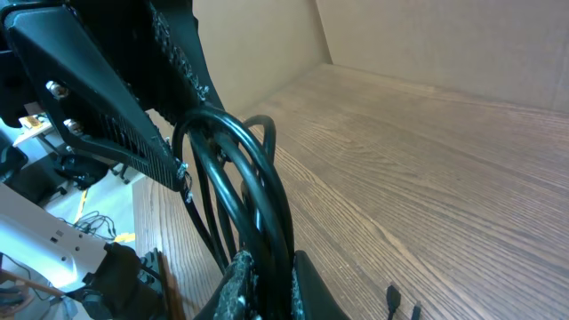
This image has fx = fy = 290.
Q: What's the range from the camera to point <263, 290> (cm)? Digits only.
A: 8.2
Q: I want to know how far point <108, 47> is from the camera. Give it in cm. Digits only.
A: 13.3
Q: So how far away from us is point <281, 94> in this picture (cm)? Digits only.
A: 101.6
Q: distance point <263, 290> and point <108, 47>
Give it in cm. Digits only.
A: 12.8
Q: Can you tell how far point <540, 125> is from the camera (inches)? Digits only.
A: 19.6
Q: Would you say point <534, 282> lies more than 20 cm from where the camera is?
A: Yes.
